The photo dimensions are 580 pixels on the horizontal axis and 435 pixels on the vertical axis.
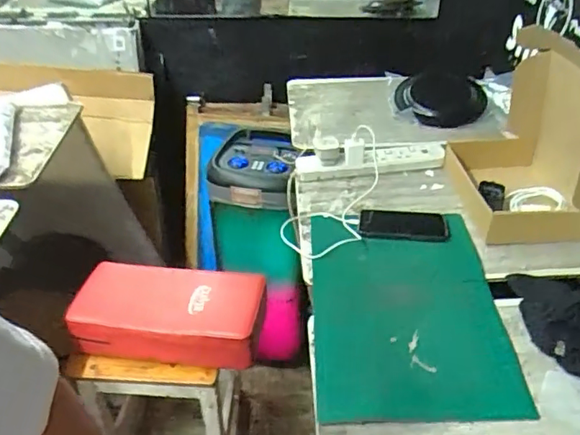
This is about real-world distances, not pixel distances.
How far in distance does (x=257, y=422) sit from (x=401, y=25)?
1.376 m

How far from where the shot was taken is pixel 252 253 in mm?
1452

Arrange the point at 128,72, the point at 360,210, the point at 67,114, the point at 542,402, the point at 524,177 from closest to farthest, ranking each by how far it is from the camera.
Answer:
the point at 542,402 < the point at 360,210 < the point at 524,177 < the point at 67,114 < the point at 128,72

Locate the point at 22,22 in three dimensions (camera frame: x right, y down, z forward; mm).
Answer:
(-797, -581, 1622)

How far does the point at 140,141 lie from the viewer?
1.731 meters

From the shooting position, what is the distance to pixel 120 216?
1.678 m

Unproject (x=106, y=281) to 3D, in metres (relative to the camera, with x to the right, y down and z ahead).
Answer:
(-0.415, 0.146, 1.247)

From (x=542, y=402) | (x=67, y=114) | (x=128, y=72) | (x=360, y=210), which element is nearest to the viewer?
(x=542, y=402)

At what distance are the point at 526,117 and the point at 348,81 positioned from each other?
0.514 m

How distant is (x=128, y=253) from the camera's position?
1754 mm

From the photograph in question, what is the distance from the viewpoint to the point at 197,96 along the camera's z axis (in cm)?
178.5

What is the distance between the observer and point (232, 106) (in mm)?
1821

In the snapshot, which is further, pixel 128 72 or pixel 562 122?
pixel 128 72

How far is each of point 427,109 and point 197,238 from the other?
0.879 metres

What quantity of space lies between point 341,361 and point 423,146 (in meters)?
0.589

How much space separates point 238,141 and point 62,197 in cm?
61.8

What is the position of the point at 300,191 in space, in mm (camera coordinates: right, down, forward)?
(23, -56, 1179)

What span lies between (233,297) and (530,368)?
0.617 meters

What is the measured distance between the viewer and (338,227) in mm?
1049

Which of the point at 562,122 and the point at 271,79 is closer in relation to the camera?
the point at 562,122

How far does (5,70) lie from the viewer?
164.7cm

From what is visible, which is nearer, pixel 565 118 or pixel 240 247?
pixel 565 118

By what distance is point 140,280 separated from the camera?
1263 mm
